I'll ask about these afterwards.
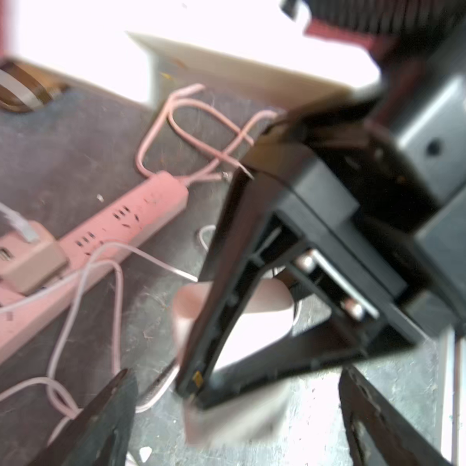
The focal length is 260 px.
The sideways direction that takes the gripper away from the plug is right.
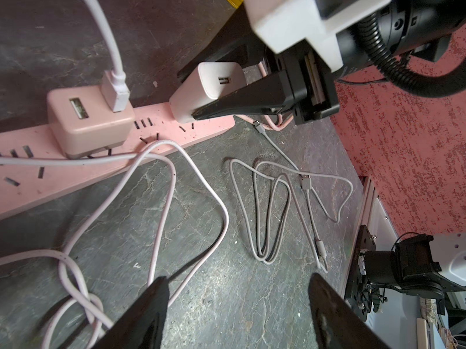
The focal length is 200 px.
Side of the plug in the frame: left.
